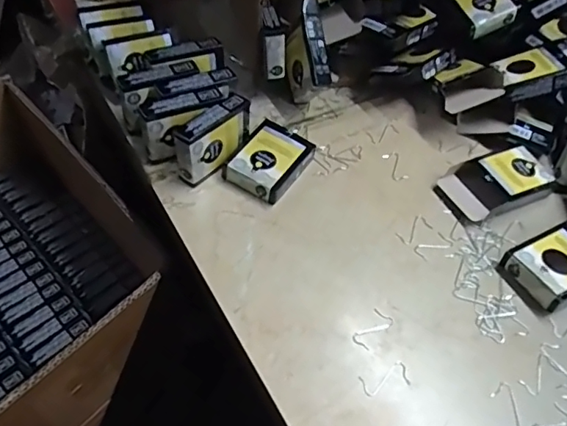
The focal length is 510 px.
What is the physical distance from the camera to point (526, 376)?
37.2 centimetres

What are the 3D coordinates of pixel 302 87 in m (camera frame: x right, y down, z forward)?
(0.019, -0.124, 0.506)

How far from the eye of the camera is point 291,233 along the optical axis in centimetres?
43.0

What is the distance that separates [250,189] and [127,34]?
0.204 meters

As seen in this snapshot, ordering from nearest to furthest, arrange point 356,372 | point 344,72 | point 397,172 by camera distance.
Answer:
point 356,372 → point 397,172 → point 344,72

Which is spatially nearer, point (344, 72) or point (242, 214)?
point (242, 214)

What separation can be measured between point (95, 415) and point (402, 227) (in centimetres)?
35.3

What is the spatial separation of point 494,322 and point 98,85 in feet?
1.428

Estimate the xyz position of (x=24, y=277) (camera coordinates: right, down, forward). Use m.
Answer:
(-0.288, 0.071, 0.569)

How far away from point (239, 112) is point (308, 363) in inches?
8.55

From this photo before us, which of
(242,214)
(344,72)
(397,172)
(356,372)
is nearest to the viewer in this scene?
(356,372)

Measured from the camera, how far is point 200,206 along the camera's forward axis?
0.445 meters

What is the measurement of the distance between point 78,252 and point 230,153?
0.820 feet

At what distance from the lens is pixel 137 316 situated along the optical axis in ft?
1.479

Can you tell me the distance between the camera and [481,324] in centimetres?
39.4

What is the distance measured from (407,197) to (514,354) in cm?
15.8

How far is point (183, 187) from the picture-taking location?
457mm

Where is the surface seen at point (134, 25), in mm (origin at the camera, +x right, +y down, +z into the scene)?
(-147, -185, 506)

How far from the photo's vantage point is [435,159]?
0.501 metres

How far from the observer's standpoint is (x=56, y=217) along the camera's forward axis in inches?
24.48

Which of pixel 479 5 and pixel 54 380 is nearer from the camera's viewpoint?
pixel 54 380

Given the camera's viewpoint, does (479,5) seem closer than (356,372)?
No

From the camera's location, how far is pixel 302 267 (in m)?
0.410
